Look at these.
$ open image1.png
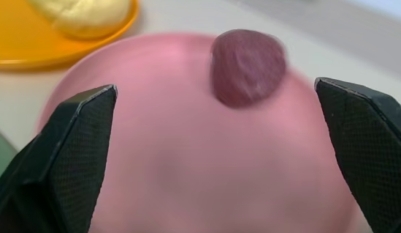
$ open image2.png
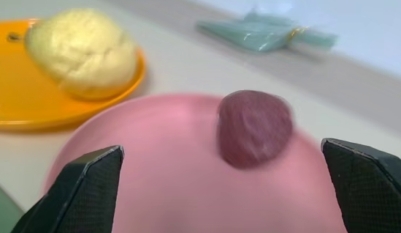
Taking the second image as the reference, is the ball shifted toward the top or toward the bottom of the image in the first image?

toward the top

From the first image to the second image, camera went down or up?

up

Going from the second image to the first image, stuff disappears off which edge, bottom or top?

top

